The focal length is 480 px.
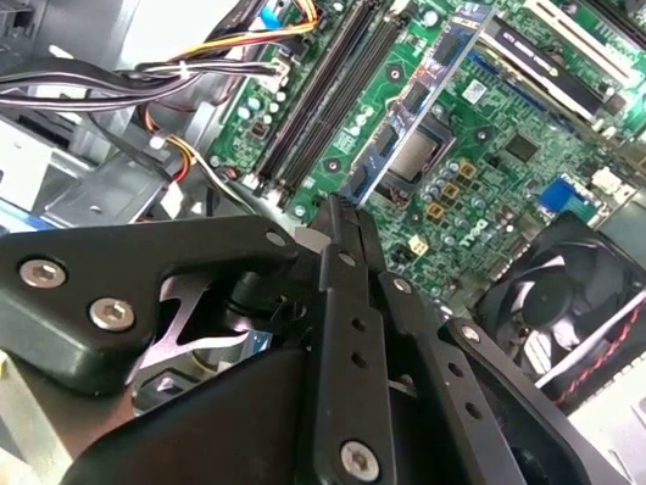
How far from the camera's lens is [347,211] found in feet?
0.529

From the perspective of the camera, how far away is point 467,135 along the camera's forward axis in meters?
0.343

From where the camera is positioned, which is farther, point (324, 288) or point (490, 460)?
point (324, 288)

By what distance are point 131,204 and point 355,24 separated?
176mm

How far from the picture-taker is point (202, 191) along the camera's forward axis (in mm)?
375

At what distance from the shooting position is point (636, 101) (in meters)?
0.330

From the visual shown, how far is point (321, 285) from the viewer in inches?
4.24

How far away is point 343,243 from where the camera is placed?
136mm

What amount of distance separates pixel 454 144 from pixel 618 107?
0.110 meters

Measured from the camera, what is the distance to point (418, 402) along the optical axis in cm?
9.2

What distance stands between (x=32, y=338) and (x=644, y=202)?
1.122 feet

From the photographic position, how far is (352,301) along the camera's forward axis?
102 millimetres

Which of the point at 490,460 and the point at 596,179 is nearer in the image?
the point at 490,460

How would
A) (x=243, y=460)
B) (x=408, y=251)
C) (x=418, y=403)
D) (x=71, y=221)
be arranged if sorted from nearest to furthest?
(x=243, y=460) < (x=418, y=403) < (x=71, y=221) < (x=408, y=251)

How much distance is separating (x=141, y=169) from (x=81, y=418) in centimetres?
24.5

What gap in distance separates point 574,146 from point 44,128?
0.381 meters

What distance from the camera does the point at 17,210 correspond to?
0.684 ft

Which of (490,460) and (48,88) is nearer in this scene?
(490,460)

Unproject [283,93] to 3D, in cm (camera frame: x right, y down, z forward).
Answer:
(-2.6, -9.7, 31.8)

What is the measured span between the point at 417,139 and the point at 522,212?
10.3cm

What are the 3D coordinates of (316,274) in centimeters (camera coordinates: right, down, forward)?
(-0.2, 0.8, 11.8)

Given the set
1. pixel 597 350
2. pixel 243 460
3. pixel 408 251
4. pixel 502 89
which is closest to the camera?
pixel 243 460

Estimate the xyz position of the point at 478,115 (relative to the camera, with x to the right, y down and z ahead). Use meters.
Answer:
(0.106, -0.087, 0.336)
